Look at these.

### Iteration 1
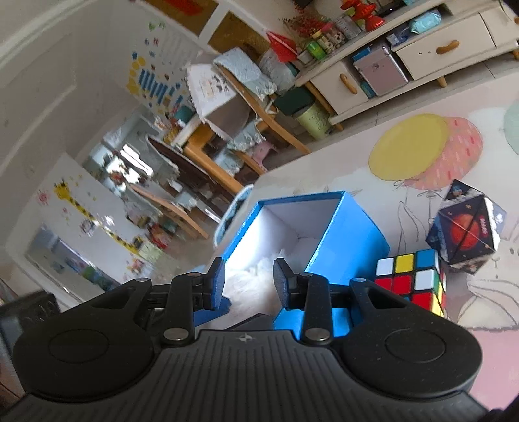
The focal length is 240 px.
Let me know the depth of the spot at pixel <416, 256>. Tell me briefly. Maybe 0.142 m.

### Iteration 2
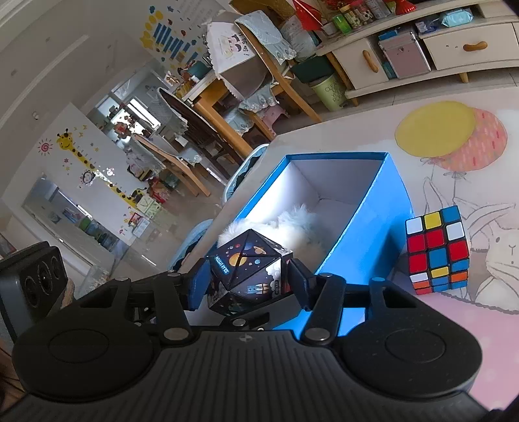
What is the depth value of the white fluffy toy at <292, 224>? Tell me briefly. 0.248 m.
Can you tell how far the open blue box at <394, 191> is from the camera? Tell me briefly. Around 0.186 m.
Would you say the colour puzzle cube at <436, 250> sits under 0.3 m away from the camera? yes
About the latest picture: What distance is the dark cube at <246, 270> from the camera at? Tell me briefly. Close to 0.132 m.
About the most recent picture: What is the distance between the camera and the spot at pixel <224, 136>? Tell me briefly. About 1.665 m from the camera.
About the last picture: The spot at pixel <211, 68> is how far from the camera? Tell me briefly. Depth: 1.466 m.
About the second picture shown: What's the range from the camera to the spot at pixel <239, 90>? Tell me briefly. Maybe 1.487 m.
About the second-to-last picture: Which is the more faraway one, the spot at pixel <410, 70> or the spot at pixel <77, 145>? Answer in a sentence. I'd go with the spot at pixel <77, 145>.
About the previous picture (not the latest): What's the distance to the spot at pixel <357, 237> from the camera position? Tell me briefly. About 0.193 m.
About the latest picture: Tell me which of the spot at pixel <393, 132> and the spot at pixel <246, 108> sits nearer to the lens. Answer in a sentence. The closer one is the spot at pixel <393, 132>.
